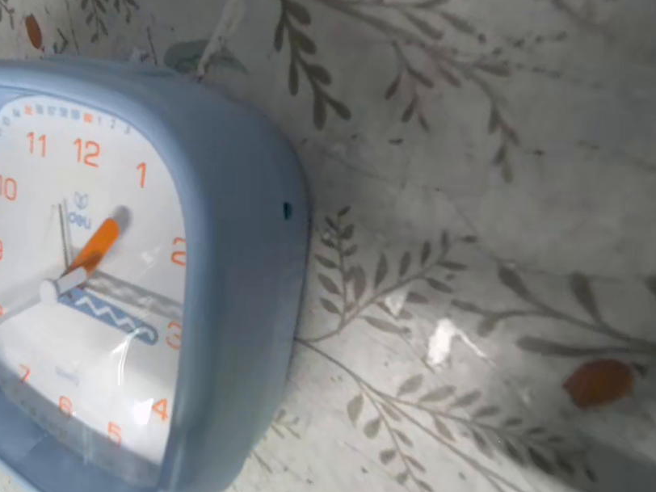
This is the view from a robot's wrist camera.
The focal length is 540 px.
Question: Checking: how far is point (378, 215) from point (113, 322) in centimetres? Reply in plain English.
Answer: The straight-line distance between point (378, 215) and point (113, 322) is 5.8 cm.

Question: Find the depth of point (464, 491). Measure in centimetres. Reply in plain English.
Answer: The distance between the camera and point (464, 491) comes out to 12.4 cm.

Question: Camera-to-point (113, 322) range in centimetres? Reply in plain English.
Answer: The distance between the camera and point (113, 322) comes out to 10.6 cm.

